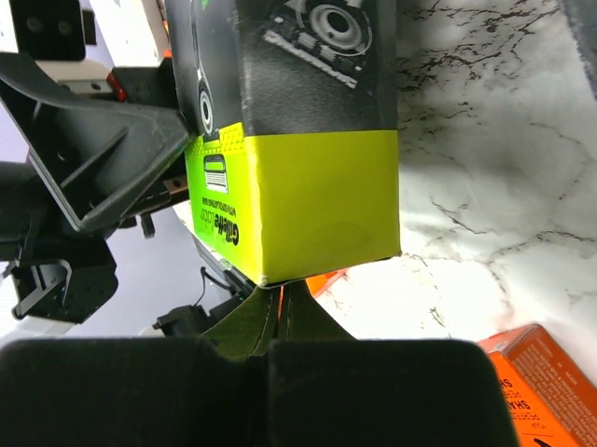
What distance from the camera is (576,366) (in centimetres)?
14.7

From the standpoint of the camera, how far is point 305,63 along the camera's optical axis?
0.101 m

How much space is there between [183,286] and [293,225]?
2.572 ft

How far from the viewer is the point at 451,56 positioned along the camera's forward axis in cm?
13.7

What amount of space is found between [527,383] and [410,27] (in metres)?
0.150

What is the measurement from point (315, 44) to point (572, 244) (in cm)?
11.2

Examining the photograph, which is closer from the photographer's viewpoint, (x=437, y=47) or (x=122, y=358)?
(x=122, y=358)

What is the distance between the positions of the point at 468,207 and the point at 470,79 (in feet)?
0.177

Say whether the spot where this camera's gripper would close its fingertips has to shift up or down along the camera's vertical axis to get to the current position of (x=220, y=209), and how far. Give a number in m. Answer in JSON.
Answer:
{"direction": "up", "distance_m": 0.025}

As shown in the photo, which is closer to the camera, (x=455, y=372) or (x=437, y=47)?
(x=455, y=372)

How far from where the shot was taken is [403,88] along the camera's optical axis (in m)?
0.163

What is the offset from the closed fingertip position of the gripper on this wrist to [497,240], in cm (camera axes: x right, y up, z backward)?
(9.0, 1.3, -0.6)

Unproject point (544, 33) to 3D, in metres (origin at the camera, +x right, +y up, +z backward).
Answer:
(0.074, 0.058, -0.110)

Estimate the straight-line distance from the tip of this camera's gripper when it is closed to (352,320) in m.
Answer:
0.177

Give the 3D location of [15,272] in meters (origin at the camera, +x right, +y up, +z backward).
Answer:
(-0.228, -0.038, -0.289)

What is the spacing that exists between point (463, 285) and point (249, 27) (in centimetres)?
15.3

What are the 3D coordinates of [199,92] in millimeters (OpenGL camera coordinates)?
(-37, 49, -134)

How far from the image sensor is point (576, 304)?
0.137m

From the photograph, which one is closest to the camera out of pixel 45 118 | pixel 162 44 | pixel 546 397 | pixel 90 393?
pixel 90 393

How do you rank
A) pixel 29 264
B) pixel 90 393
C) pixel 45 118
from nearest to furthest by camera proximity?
pixel 90 393 → pixel 45 118 → pixel 29 264

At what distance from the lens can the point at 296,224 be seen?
0.349ft

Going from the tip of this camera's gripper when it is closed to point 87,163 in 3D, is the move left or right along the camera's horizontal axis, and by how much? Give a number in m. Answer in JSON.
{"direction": "left", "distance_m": 0.096}

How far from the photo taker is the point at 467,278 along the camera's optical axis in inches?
7.01

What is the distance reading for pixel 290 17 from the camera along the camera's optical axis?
9.7 centimetres

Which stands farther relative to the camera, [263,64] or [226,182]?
[226,182]

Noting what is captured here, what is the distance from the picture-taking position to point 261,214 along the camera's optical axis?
0.102 meters

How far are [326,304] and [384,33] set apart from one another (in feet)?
0.885
